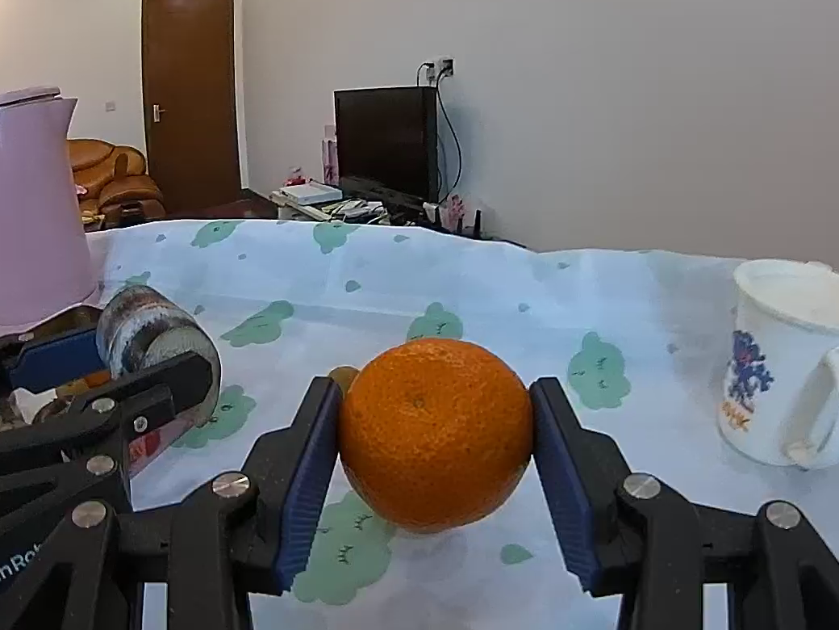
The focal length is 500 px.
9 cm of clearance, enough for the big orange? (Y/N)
Y
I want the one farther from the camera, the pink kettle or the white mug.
the pink kettle
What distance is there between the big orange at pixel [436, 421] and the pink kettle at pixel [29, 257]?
about 45.0 cm
